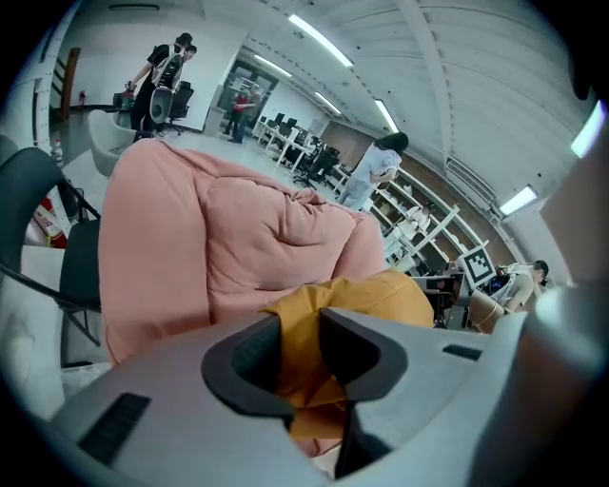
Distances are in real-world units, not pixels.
Going straight from point (249, 278) to point (312, 165) covers 3.3 m.
Comparing how far point (361, 181) and point (363, 246) are from the camera, the farther is point (361, 181).
Seen from the camera, point (249, 278) lies at a depth of 0.3 m.
